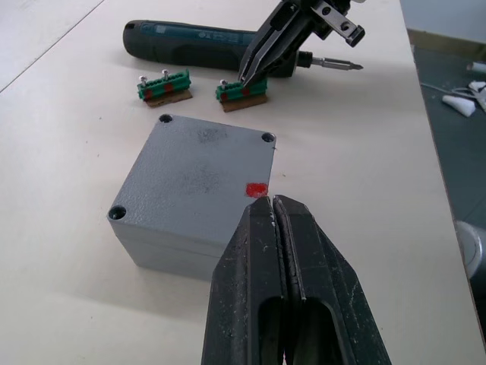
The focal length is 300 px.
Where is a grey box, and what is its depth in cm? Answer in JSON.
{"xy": [183, 198], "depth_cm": 14.9}
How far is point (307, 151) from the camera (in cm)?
24.9
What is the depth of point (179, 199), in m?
0.149
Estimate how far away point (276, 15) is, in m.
0.241
